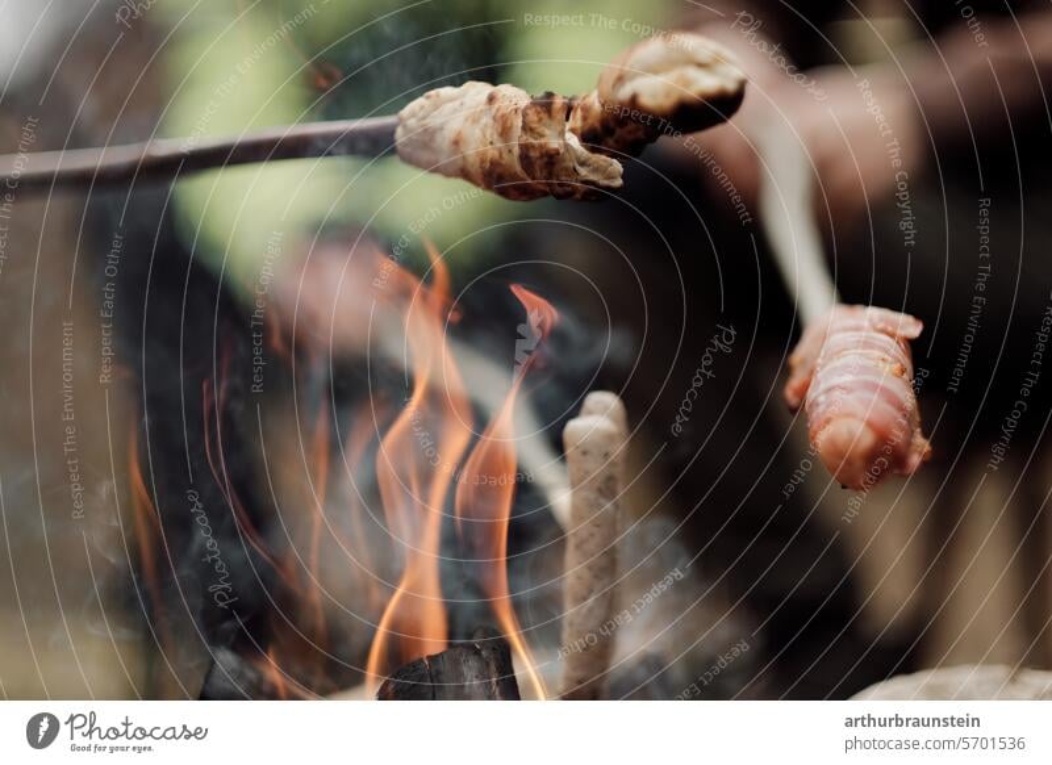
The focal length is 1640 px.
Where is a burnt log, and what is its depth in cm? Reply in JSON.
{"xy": [458, 673], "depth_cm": 84.0}
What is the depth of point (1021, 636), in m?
0.84
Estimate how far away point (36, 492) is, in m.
0.85
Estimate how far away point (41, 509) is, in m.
0.85
